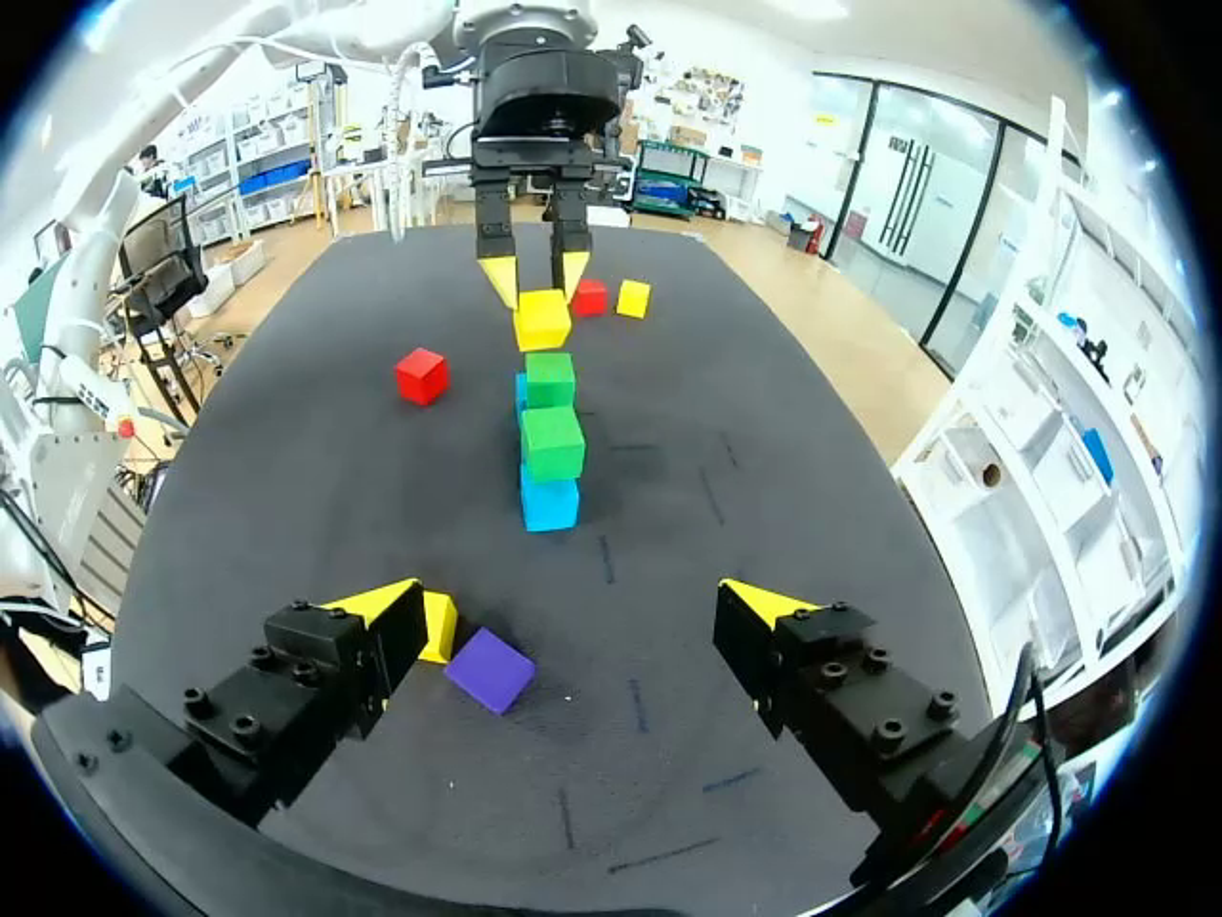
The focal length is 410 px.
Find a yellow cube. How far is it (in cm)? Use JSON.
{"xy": [541, 319], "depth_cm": 24.5}
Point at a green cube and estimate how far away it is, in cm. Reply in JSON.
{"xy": [554, 444], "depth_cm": 21.1}
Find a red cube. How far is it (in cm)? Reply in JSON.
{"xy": [422, 373], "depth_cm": 28.3}
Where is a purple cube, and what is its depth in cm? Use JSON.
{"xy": [489, 669], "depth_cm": 15.4}
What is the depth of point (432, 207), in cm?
257.1
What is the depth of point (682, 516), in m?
0.26
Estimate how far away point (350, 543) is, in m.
0.21
